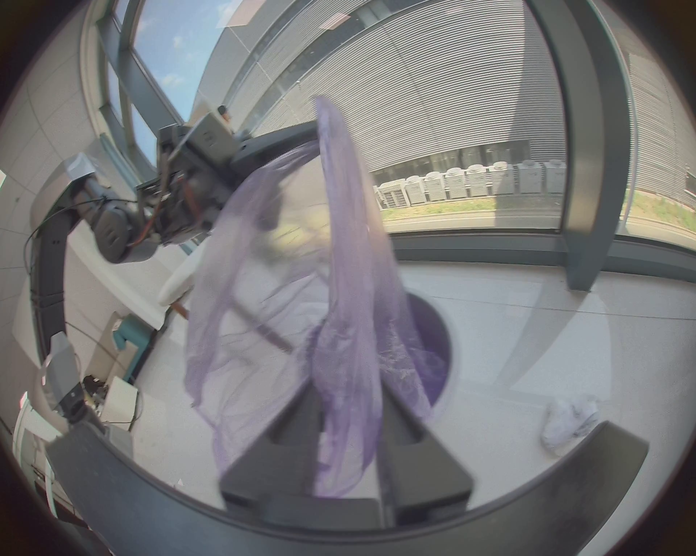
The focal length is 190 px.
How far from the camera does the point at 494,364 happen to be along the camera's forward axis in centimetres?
31.2

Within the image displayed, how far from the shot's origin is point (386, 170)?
540 millimetres

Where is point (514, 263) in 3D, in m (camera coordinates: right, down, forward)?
(0.466, -0.042, 0.415)

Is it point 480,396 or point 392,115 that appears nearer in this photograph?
point 480,396

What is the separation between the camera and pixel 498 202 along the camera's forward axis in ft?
1.344

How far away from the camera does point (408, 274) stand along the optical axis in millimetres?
606

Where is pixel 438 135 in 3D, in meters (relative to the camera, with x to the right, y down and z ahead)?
(0.233, -0.365, 0.376)

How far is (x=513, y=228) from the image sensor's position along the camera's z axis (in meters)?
0.423

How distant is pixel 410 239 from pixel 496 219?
0.932 feet

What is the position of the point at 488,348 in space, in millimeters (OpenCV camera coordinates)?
(313, 154, 340)

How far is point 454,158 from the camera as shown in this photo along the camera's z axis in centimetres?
39.9

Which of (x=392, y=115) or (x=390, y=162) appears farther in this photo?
(x=390, y=162)

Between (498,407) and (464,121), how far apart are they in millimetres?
623

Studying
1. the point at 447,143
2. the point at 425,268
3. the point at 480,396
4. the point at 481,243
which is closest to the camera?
the point at 480,396

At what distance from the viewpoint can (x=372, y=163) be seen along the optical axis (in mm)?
543

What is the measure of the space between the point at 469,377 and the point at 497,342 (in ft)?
0.330

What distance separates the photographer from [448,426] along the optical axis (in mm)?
285

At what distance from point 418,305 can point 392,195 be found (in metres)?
0.473

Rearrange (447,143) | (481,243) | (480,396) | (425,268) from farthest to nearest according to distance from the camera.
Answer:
(425,268) > (481,243) > (447,143) > (480,396)

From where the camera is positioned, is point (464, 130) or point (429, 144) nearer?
point (464, 130)

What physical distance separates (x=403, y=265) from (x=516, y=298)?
37.0 centimetres

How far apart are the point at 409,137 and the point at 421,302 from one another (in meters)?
0.454

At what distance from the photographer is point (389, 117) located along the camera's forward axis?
0.401 m
